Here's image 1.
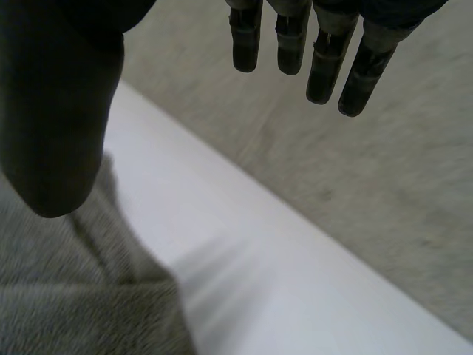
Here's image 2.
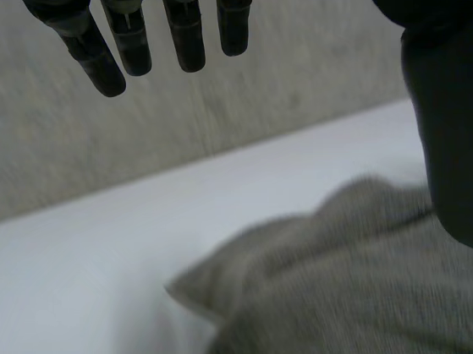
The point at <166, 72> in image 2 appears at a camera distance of 62 centimetres.
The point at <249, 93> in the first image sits 67 centimetres from the camera.
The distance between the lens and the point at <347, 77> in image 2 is 76 centimetres.
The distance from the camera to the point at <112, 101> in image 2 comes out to 61 centimetres.
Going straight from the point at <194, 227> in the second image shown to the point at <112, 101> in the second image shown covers 28 centimetres.
